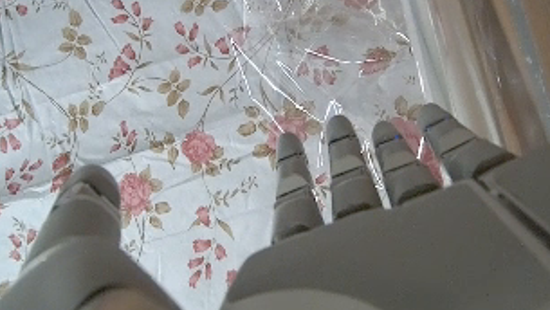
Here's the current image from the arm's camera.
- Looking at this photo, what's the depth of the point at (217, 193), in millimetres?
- It's 577 millimetres away.
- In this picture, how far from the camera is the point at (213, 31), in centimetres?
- Somewhere near 58.8 centimetres.
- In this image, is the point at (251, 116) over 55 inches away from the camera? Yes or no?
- No.
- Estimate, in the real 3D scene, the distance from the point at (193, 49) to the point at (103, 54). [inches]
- That's roughly 5.6 inches.
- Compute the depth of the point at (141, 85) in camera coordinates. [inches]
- Roughly 24.0 inches.
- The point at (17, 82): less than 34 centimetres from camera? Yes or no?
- No.
